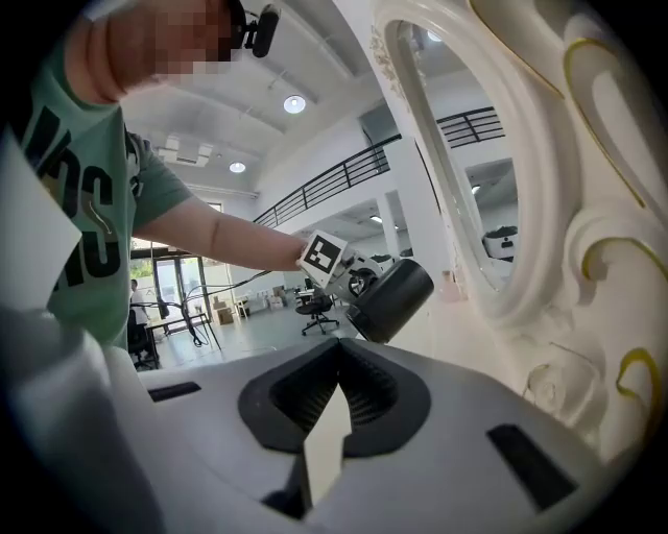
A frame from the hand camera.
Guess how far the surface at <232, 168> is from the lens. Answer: Approx. 4.16 m
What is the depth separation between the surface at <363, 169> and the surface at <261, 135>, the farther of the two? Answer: Approx. 0.64 m
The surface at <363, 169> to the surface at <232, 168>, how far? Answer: Approx. 4.19 m
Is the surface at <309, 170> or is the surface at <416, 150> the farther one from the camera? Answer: The surface at <309, 170>
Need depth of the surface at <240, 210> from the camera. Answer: Approx. 5.74 m
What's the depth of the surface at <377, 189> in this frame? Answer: Approx. 3.23 m
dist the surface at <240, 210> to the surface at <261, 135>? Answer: Approx. 3.01 m
